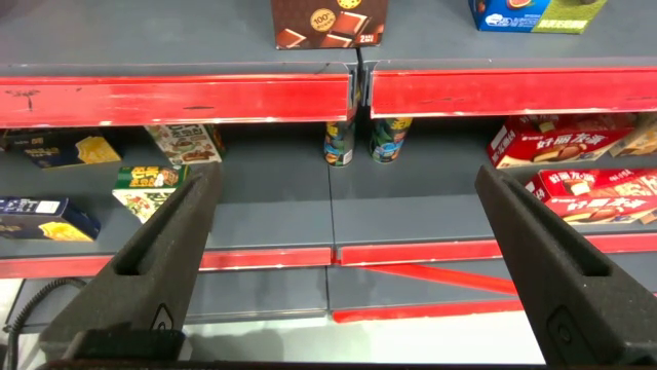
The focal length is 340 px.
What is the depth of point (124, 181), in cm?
49.8
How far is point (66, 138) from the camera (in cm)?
63.5
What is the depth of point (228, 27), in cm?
29.7
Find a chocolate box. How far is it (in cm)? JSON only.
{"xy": [315, 24], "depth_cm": 26.8}
